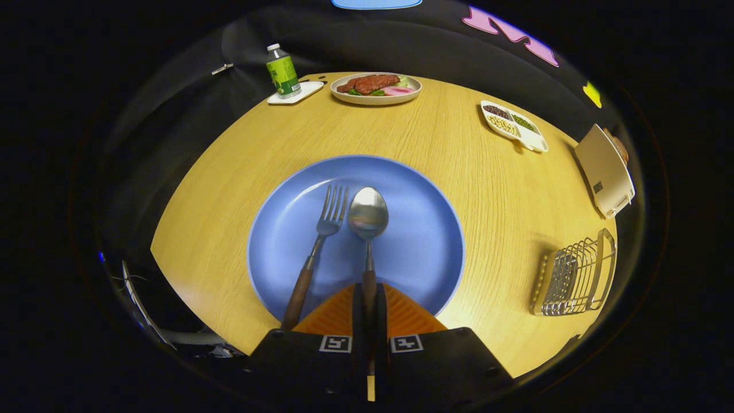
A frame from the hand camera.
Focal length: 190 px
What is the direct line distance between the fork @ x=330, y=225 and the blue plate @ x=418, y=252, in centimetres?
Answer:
9.6 cm
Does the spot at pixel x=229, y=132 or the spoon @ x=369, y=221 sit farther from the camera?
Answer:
the spot at pixel x=229, y=132
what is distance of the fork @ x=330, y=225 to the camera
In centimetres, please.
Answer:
19.5 cm
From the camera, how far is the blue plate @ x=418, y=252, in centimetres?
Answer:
17.7 cm
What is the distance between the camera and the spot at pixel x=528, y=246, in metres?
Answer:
0.171 m
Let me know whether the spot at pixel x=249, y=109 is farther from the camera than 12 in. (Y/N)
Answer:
Y
